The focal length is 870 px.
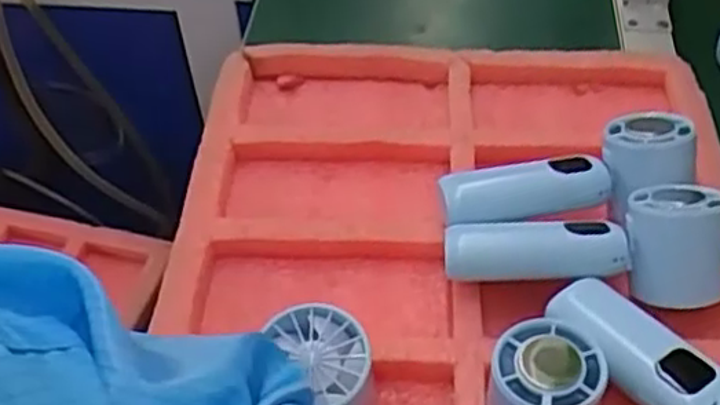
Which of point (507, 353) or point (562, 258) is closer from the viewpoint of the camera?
point (507, 353)

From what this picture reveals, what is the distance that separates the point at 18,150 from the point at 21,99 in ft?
0.194

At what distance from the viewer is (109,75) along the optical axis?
0.942 meters

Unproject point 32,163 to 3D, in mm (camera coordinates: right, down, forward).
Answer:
(-336, -41, 949)

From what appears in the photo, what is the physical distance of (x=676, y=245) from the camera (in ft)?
1.428

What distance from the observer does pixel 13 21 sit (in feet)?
2.856

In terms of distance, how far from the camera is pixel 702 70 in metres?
0.663

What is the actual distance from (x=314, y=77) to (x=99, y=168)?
435 mm

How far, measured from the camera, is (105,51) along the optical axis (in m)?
0.897

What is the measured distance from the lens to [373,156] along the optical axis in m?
0.550

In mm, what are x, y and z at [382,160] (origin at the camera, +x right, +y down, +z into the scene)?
(15, -27, 552)

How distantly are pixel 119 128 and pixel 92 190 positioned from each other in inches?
2.84

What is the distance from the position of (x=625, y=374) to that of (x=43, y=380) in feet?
0.817

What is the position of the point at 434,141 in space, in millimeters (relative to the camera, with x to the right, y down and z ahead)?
(47, -38, 543)

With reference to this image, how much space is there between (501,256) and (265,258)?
140 mm

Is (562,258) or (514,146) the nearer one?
(562,258)

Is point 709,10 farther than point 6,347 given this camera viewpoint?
Yes

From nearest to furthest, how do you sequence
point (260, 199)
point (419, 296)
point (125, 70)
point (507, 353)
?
point (507, 353) < point (419, 296) < point (260, 199) < point (125, 70)

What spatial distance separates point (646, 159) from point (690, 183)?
0.028m

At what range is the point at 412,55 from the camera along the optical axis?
59.5 centimetres

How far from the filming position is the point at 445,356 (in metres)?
0.442

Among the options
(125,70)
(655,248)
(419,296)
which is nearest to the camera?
(655,248)

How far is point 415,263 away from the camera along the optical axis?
503 millimetres
